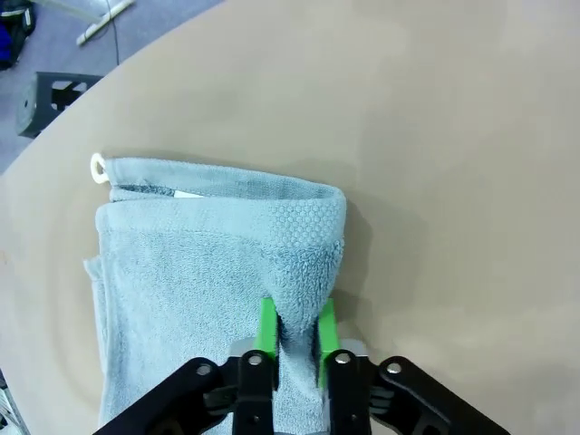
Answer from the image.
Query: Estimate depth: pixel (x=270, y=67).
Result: Approx. 159mm
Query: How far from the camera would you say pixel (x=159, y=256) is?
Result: Approx. 172mm
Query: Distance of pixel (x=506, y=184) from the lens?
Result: Approx. 124mm
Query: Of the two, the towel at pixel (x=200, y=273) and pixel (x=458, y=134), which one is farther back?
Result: The towel at pixel (x=200, y=273)
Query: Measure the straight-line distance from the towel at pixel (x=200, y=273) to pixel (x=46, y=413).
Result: Approx. 497mm
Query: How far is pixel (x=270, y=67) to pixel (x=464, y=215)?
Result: Approx. 120mm
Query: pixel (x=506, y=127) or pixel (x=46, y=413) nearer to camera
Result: Pixel (x=506, y=127)
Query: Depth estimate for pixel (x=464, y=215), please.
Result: Approx. 133mm
